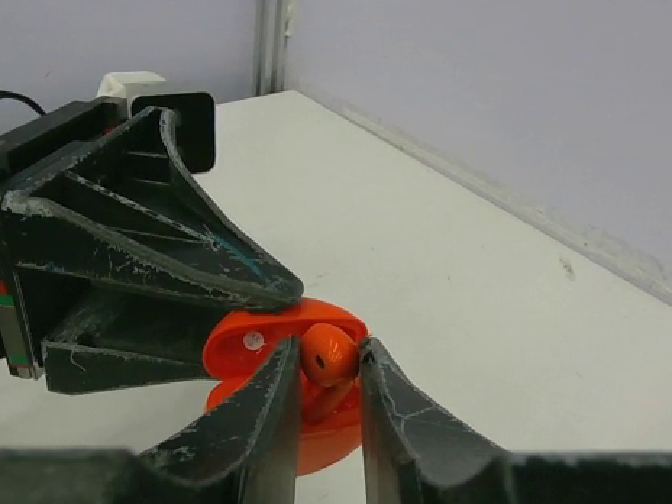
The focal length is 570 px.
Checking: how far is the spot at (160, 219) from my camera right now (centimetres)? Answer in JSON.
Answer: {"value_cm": 16.9}
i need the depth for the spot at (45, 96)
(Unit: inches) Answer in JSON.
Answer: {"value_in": 24.4}
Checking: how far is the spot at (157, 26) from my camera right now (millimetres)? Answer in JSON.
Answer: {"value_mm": 666}
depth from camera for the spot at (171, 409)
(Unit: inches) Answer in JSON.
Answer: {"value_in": 13.6}
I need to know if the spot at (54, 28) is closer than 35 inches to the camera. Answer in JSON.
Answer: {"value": true}
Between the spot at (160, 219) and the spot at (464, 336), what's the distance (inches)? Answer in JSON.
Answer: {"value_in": 12.3}
